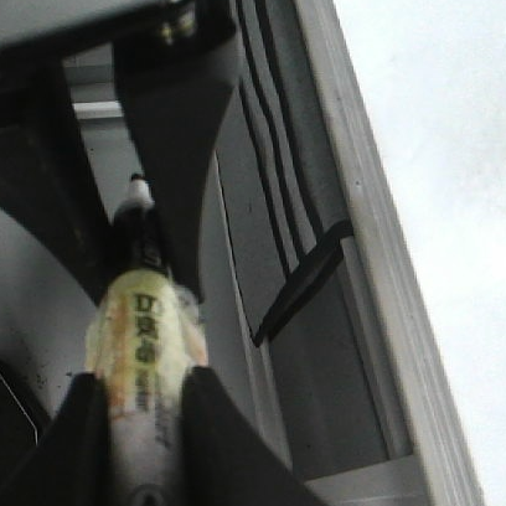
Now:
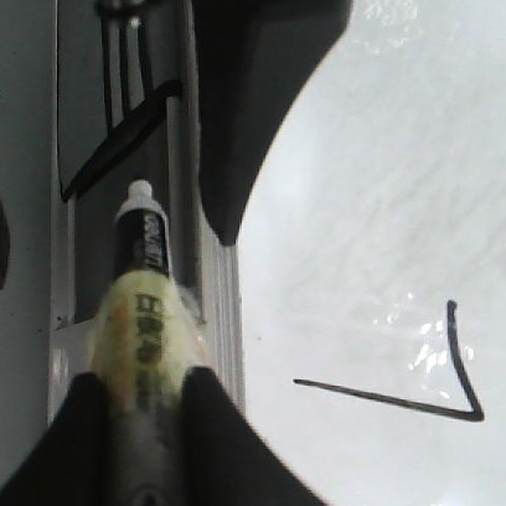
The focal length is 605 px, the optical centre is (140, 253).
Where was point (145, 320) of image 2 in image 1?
moved
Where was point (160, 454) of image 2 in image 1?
moved
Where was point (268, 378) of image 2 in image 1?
out of view
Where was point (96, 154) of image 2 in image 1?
[278, 299]
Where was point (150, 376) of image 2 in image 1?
moved
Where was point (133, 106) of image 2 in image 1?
[306, 250]
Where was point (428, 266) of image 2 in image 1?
out of view
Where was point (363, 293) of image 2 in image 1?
out of view
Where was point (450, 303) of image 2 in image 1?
out of view
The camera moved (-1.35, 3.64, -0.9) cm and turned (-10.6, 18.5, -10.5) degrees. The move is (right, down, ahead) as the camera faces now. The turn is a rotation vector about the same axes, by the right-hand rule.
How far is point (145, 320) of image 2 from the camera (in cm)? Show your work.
In image 1: it moved, so can't triangulate
Depth ≈ 12.1 cm
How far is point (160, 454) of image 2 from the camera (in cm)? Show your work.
In image 1: it moved, so can't triangulate
Depth ≈ 9.5 cm
